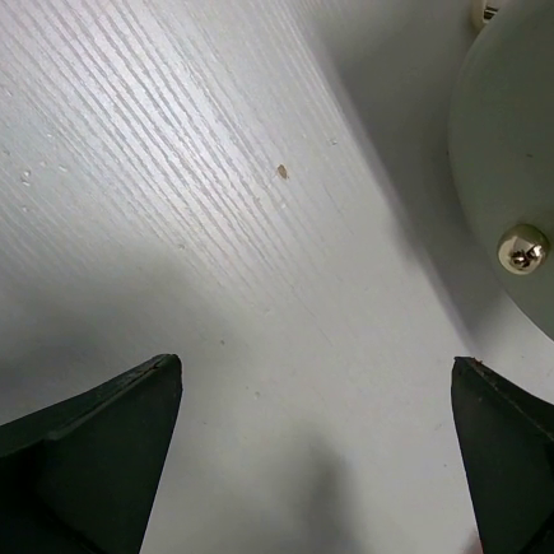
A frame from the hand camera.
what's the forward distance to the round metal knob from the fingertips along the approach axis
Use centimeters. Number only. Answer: 8.5
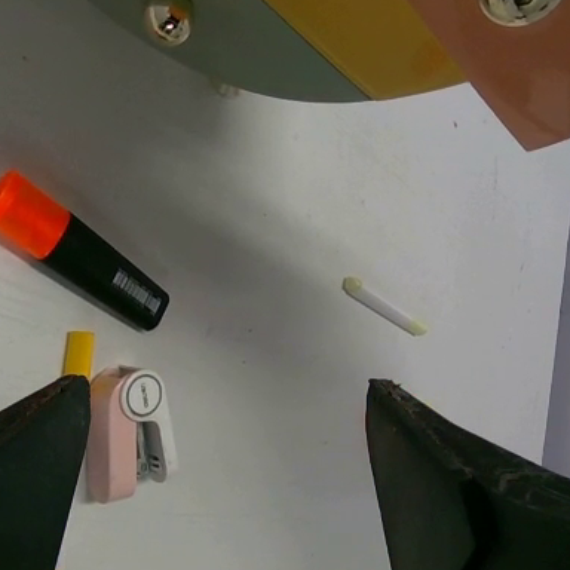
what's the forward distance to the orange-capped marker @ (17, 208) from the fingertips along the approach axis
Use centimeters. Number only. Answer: 11.6
